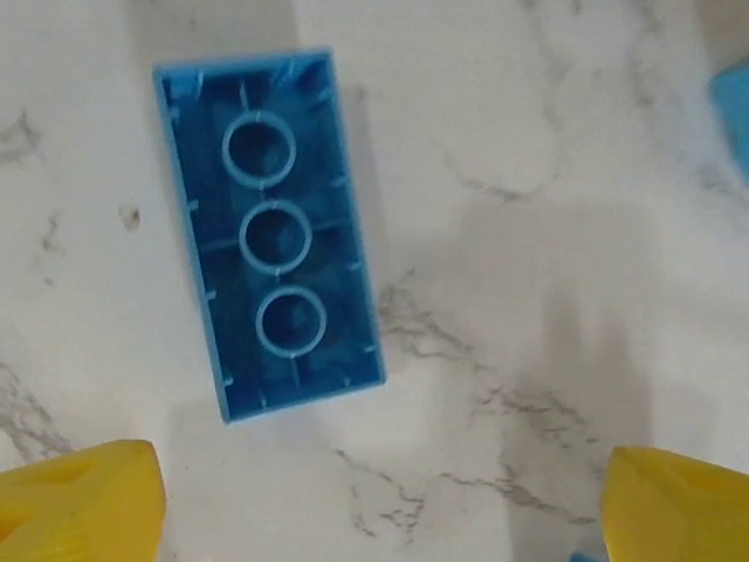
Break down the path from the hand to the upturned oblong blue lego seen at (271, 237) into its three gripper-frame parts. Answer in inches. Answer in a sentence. It's 0.8 inches left, 0.8 inches up and 1.6 inches forward.
